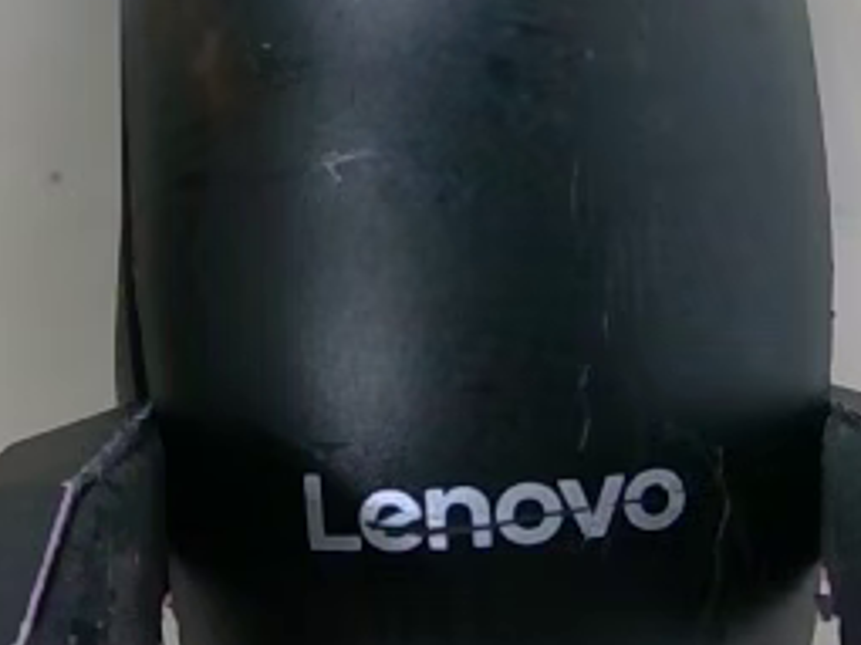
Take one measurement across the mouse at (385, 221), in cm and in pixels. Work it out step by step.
Actual span ≈ 5.4 cm
Endpoints: (126, 221), (828, 221)
Apparent span = 828 - 126 = 702 px
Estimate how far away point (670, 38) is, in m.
0.098
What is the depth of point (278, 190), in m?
0.095
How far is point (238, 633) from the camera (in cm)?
9.4
